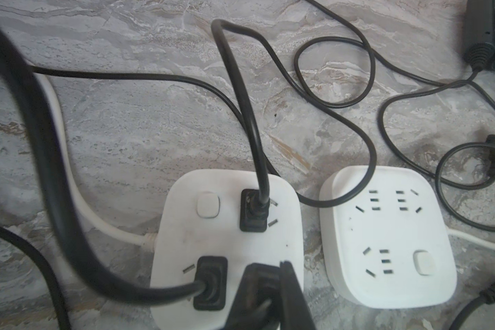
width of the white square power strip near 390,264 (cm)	10
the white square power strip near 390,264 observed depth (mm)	165
